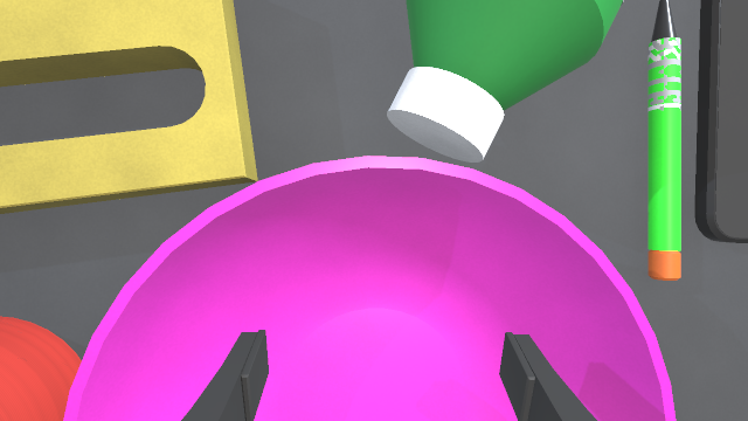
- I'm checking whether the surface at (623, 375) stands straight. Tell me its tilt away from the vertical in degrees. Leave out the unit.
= 31
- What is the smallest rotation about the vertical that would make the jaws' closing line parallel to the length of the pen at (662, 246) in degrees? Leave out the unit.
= 89
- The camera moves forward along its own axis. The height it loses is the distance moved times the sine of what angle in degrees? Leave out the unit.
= 85
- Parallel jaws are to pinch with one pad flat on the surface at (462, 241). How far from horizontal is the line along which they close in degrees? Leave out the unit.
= 45
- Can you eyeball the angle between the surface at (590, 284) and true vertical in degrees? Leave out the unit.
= 23
